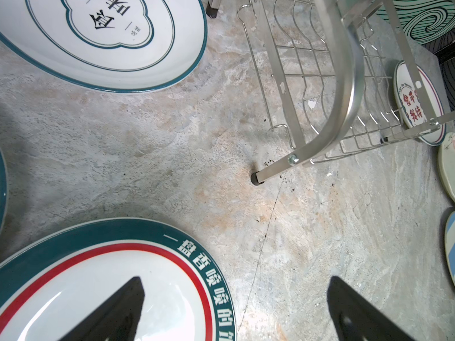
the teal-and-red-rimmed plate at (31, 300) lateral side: Left
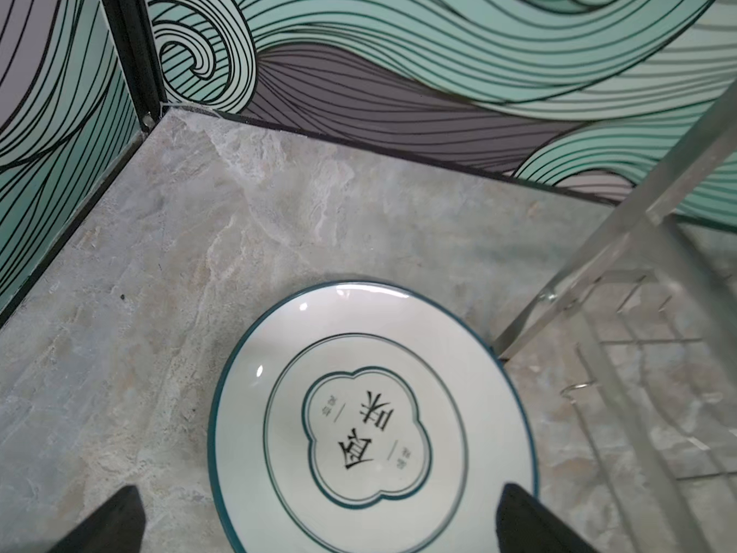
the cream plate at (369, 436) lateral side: Right
